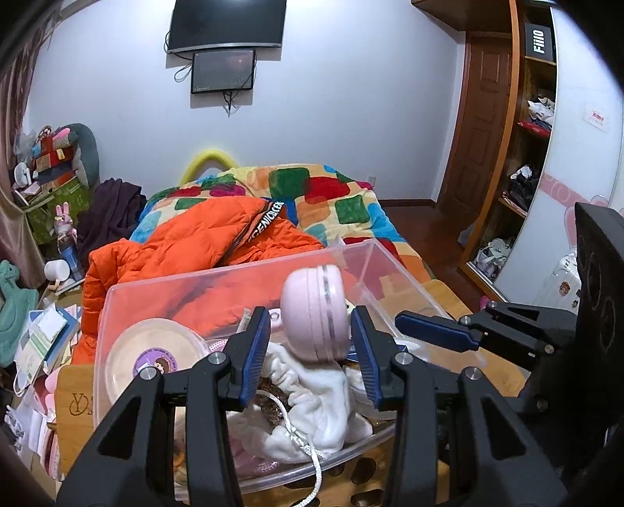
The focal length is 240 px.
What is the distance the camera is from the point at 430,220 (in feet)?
6.725

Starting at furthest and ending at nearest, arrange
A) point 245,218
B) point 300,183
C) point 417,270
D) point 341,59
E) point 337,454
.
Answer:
point 341,59
point 300,183
point 417,270
point 245,218
point 337,454

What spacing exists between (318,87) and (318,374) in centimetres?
174.9

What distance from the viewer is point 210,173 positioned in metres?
1.488

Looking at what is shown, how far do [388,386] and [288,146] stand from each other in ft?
5.693

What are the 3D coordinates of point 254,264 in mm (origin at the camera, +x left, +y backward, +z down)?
(47, -190, 10)

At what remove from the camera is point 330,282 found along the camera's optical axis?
12.5 centimetres

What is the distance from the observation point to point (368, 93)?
149.9cm

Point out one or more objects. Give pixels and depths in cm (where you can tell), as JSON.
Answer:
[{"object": "pink round case", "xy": [314, 312], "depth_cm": 11.8}, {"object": "desk", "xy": [73, 390]}, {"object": "white drawstring pouch", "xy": [312, 394], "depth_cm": 10.4}, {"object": "cream round tin", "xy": [152, 359], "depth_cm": 9.5}, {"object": "orange jacket", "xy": [202, 242], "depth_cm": 27.9}, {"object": "clear plastic bin", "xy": [241, 273]}]

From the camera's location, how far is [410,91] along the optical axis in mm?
1550

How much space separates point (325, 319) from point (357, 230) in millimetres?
576

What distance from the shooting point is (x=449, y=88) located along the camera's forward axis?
1.597m

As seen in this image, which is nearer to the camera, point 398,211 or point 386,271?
point 386,271

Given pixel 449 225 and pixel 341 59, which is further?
pixel 449 225

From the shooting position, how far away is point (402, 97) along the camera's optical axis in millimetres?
1576

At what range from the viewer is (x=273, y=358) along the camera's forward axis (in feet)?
0.397

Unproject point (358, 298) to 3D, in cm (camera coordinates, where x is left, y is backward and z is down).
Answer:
(-5.0, -25.6, 5.1)

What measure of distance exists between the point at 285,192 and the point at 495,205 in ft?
4.115
